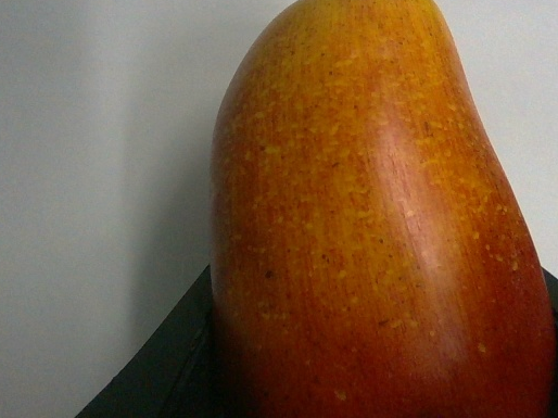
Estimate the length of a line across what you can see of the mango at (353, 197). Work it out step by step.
Real span ≈ 4.9 cm
Endpoints: (213, 197), (514, 197)
Apparent span = 514 − 213 = 301 px
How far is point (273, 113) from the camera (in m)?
0.07
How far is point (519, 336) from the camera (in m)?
0.06
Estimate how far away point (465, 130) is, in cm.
7.0
